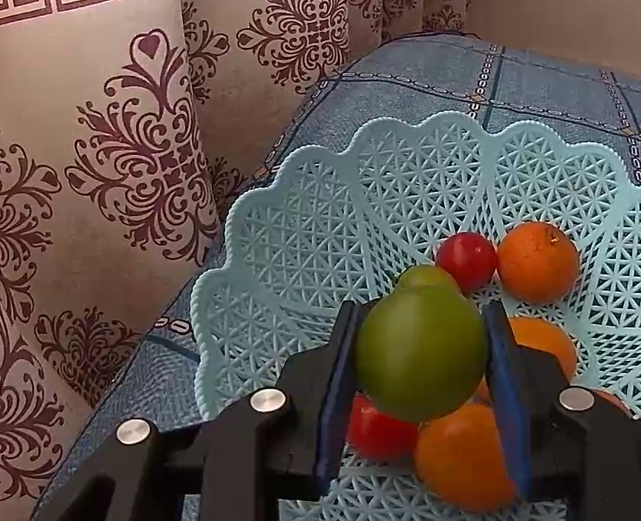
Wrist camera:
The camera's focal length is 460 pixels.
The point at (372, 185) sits 8.6 inches from the camera.
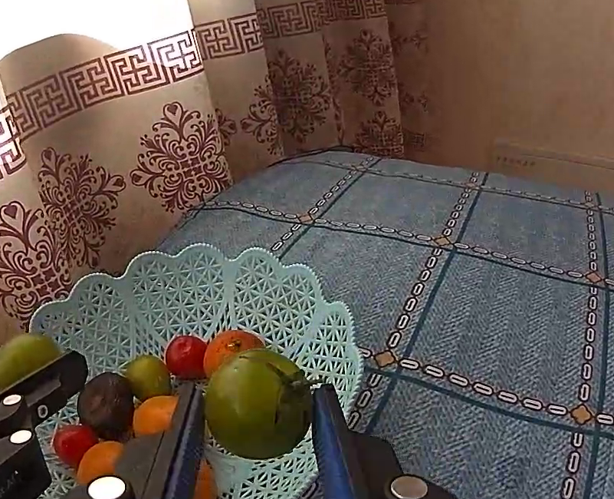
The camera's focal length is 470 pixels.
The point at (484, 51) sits 42.0 inches from the camera.
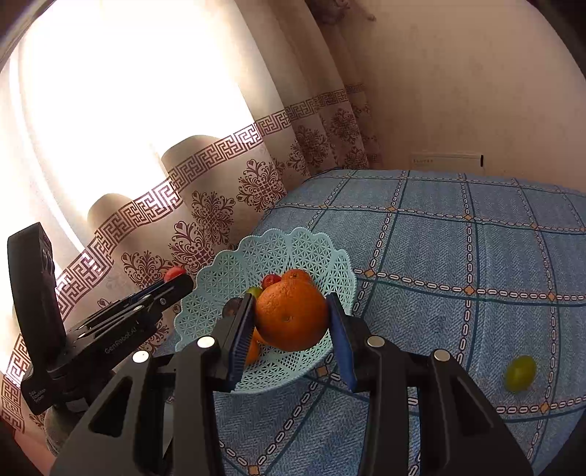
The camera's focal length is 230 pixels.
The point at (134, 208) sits 12.5 inches from the camera.
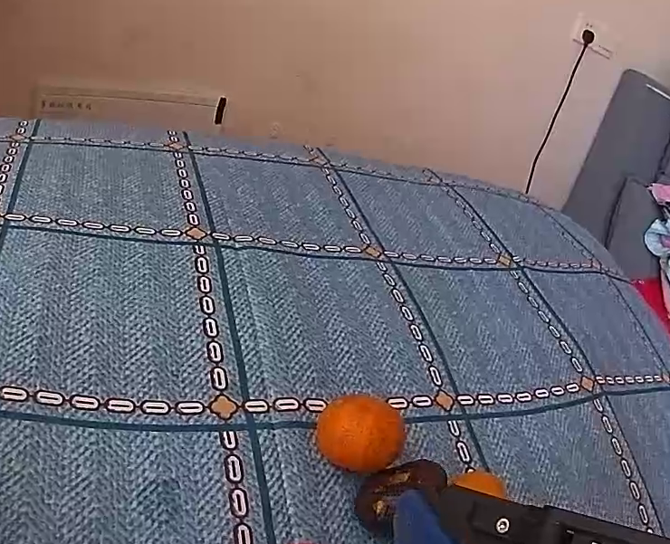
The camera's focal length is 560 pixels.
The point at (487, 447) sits 11.6 inches from the camera.
